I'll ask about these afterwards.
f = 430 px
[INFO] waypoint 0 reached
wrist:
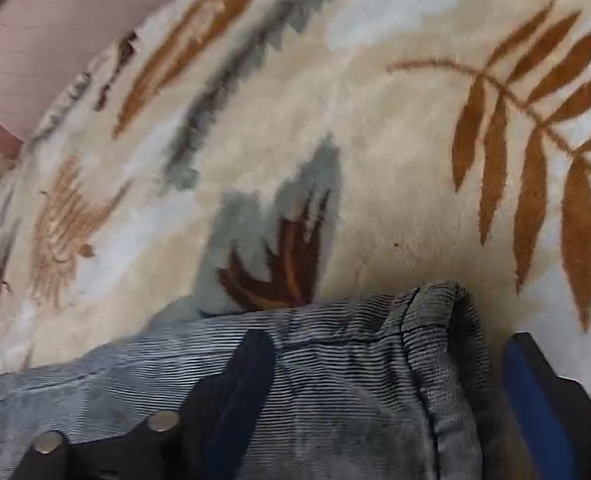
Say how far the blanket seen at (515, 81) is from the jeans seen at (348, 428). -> About 5.7 inches
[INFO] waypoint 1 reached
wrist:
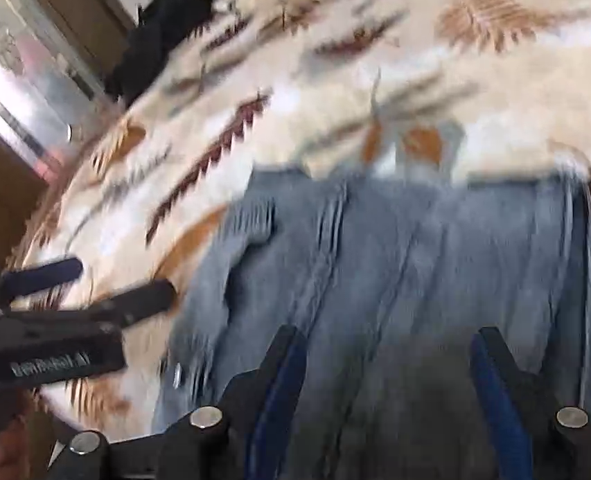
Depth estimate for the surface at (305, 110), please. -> About 16.6 inches
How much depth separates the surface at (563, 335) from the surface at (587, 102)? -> About 3.6 inches
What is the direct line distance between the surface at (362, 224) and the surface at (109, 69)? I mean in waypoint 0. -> About 15.6 inches
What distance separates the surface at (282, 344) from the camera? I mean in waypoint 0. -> About 5.8 inches
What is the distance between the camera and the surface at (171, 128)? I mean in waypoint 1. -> About 22.4 inches
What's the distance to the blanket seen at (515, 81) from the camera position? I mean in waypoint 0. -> About 5.6 inches
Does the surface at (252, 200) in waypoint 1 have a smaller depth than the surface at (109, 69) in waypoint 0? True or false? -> True
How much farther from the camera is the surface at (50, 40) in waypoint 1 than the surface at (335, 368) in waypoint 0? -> 37.0 inches
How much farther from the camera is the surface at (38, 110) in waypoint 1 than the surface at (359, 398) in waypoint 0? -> 38.0 inches
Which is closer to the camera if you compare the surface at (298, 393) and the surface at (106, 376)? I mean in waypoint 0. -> The surface at (298, 393)
